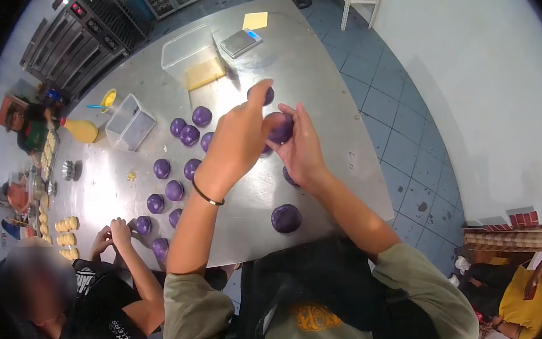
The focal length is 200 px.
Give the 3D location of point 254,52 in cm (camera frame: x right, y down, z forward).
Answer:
(-6.1, -39.5, 58.0)

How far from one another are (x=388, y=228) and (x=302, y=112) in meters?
0.252

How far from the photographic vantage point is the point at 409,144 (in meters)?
1.347

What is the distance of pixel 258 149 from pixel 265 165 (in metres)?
0.267

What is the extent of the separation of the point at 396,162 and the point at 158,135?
61.19 inches

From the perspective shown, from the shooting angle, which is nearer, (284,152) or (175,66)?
(284,152)

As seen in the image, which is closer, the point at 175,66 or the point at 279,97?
the point at 279,97

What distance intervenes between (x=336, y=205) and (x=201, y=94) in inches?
20.89

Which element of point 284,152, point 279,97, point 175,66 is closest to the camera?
point 284,152

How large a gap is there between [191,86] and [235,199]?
16.00 inches

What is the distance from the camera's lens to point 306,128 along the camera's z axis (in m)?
0.277

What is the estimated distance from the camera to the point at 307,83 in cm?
52.8

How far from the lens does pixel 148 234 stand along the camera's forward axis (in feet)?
1.652

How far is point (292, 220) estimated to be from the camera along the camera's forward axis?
44.4cm

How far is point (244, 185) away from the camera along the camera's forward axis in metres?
0.517

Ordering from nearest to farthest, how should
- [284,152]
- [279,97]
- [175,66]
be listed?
[284,152], [279,97], [175,66]

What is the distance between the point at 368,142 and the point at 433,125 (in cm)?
156.8

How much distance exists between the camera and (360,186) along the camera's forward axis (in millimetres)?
461

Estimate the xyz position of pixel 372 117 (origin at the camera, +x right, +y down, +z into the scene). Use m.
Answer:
(0.833, -0.431, 1.430)

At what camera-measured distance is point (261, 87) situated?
242mm

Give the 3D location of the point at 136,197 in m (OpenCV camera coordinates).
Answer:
(-0.454, 0.089, 0.545)

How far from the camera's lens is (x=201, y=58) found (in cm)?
59.9
